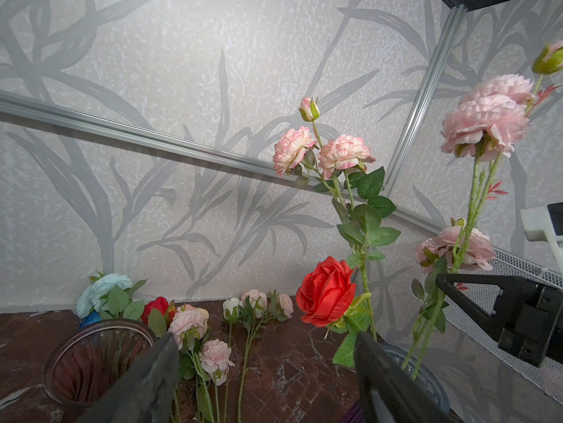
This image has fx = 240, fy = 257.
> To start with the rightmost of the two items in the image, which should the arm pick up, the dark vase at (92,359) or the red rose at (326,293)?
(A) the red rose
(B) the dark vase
(A) the red rose
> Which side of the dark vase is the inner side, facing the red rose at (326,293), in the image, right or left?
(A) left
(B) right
(B) right
